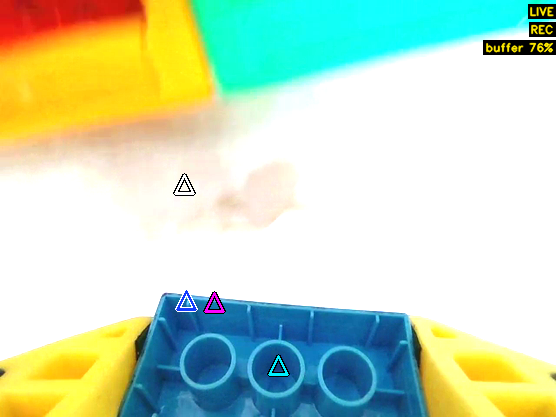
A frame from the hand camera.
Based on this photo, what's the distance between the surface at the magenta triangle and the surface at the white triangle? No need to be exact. Estimated: 3 inches.
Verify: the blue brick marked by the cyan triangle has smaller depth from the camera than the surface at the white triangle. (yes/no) yes
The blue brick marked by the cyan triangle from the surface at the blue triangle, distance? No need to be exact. Approximately 1 inch.
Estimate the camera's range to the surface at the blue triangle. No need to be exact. Approximately 3 inches.
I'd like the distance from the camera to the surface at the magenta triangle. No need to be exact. 3 inches, roughly.
